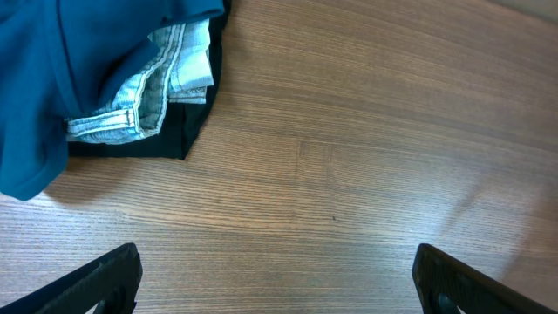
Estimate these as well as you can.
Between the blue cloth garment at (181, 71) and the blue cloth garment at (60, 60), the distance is 8.5 cm.
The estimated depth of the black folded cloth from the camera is 25.5 cm.
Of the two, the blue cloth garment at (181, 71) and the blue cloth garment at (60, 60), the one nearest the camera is the blue cloth garment at (60, 60).
